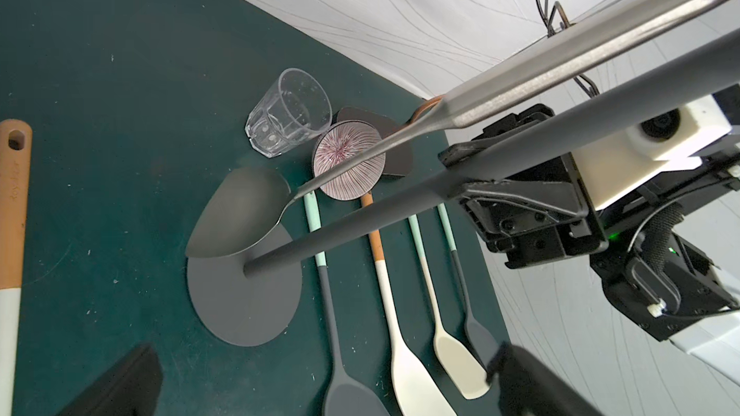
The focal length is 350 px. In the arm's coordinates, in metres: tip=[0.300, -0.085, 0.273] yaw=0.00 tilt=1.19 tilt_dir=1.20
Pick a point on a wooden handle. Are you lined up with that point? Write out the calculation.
Wooden handle: at (12, 136)
Where the gripper would land if it went straight down: (91, 395)
Offset right in the picture ≈ -0.112 m
Offset up in the picture ≈ 0.161 m
Picture right, in the arm's axes = (cos(yaw), sin(yaw)) = (cos(0.00), sin(0.00)) = (1.000, 0.000)
Picture up, in the arm's axes = (-sin(yaw), cos(yaw)) = (0.000, 1.000)
Move = offset right * picture right + offset up * picture up = -0.112 * (1.000, 0.000) + 0.161 * (0.000, 1.000) = (-0.112, 0.161) m
Goal = tip + move = (0.300, -0.085) + (-0.112, 0.161) = (0.188, 0.076) m
Distance to move = sqrt((-0.112)^2 + 0.161^2) = 0.196 m
Lined up (within 0.02 m)? 0.196 >= 0.02, so no
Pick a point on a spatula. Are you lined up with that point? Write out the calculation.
Spatula: at (429, 414)
Where the gripper would land if it went straight down: (91, 395)
Offset right in the picture ≈ 0.379 m
Offset up in the picture ≈ -0.014 m
Picture right, in the arm's axes = (cos(yaw), sin(yaw)) = (cos(0.00), sin(0.00)) = (1.000, 0.000)
Picture up, in the arm's axes = (-sin(yaw), cos(yaw)) = (0.000, 1.000)
Move = offset right * picture right + offset up * picture up = 0.379 * (1.000, 0.000) + (-0.014) * (0.000, 1.000) = (0.379, -0.014) m
Goal = tip + move = (0.300, -0.085) + (0.379, -0.014) = (0.679, -0.099) m
Distance to move = sqrt(0.379^2 + (-0.014)^2) = 0.379 m
Lined up (within 0.02 m)? 0.379 >= 0.02, so no
